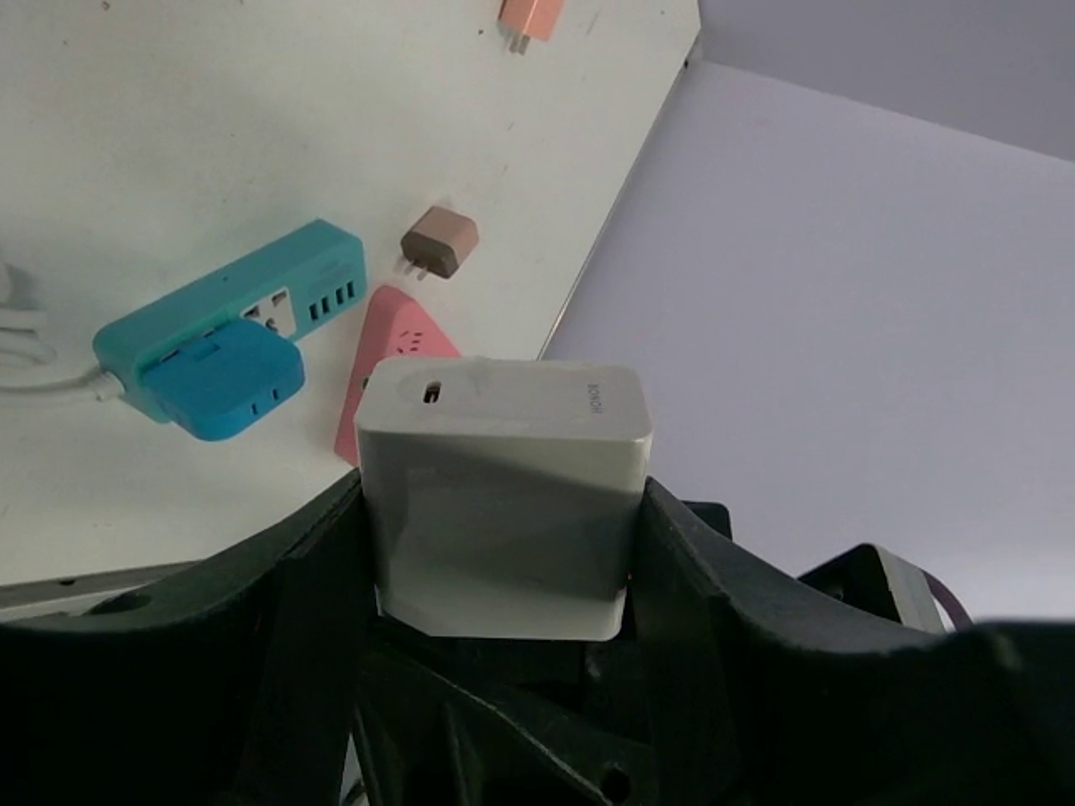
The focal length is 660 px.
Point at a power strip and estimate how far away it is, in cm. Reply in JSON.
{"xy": [299, 281], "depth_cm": 38.6}
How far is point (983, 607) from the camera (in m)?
0.71
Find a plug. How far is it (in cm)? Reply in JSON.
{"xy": [506, 465], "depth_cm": 11.9}
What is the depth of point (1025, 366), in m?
0.72
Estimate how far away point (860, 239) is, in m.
0.79
